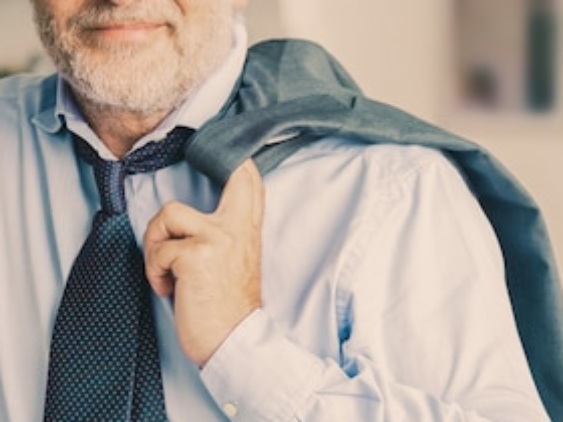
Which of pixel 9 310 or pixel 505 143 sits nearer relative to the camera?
pixel 9 310

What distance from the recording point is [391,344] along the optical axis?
1603 millimetres

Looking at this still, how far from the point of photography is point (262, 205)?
1639 mm

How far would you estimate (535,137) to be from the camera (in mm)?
7101

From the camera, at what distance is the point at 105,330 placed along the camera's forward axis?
1662 mm

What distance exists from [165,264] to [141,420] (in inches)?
7.4

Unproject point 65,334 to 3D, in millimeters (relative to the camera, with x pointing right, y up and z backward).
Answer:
(-213, -122, -1676)

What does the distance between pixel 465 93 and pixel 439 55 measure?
0.66 feet

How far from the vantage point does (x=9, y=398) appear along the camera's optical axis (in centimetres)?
175

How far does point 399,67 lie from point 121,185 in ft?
18.4

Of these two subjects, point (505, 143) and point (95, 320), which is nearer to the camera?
point (95, 320)

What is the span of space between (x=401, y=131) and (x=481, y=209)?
114 millimetres

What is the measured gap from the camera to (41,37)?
1.77 meters

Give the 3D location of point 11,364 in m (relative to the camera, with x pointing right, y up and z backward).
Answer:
(-0.28, -0.16, -1.75)

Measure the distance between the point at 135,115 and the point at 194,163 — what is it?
0.14 meters

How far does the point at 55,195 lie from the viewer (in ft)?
5.84

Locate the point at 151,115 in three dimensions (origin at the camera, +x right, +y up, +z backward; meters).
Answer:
(-0.13, 0.10, -1.76)

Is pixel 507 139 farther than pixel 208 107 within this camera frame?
Yes

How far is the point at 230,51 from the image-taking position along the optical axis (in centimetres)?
181

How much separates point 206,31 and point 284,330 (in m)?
0.33

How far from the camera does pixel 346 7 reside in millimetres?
7298
